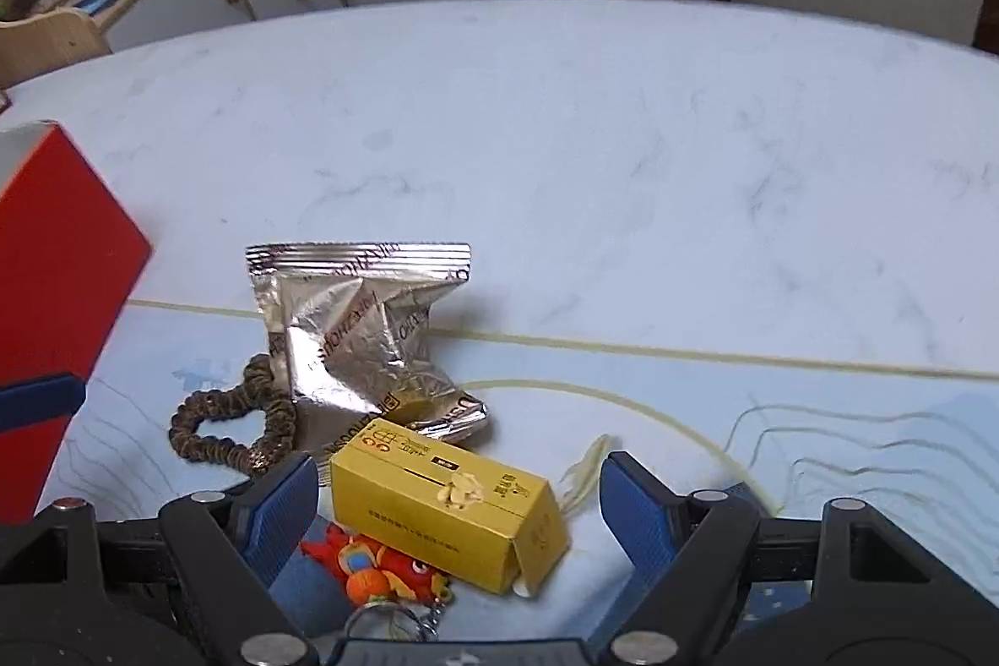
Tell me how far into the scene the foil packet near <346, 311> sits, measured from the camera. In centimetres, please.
The distance from the camera to the foil packet near <346, 311> is 23.9 cm.
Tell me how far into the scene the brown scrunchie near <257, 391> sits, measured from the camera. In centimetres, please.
The distance from the camera to the brown scrunchie near <257, 391> is 24.1 cm.
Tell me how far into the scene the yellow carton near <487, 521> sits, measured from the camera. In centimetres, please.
The distance from the camera to the yellow carton near <487, 521> is 18.8 cm.
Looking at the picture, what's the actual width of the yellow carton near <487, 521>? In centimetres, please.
The true width of the yellow carton near <487, 521> is 4.1 cm.
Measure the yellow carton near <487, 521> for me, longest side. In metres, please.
The real-world length of the yellow carton near <487, 521> comes to approximately 0.086 m.
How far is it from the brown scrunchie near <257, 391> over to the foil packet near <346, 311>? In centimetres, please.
distance from the brown scrunchie near <257, 391> to the foil packet near <346, 311> is roughly 4.9 cm
